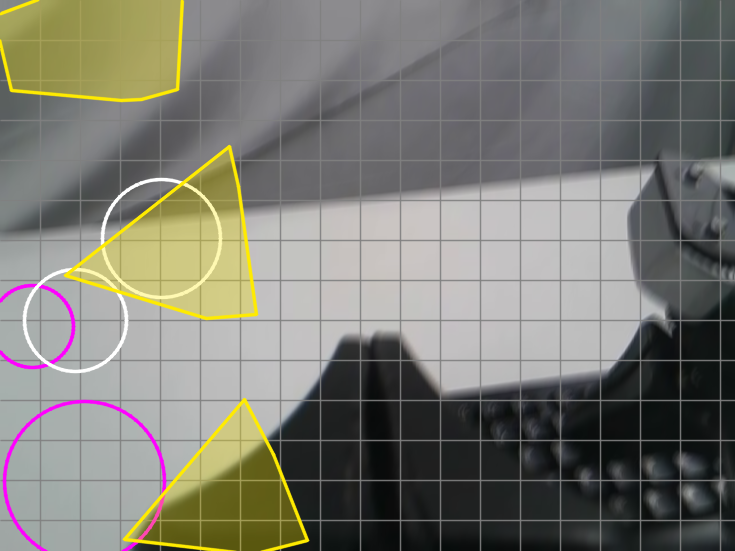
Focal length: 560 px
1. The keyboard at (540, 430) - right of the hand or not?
Yes
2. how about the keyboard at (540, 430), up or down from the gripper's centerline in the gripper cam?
down
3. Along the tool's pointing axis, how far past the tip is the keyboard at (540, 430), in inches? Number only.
6.6
